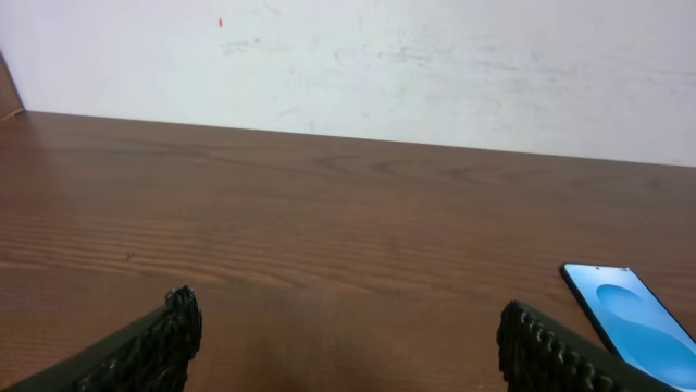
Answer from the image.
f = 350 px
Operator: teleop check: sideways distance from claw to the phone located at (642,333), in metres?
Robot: right: 0.245 metres
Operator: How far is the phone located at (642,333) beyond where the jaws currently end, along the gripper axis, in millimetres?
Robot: 142 millimetres
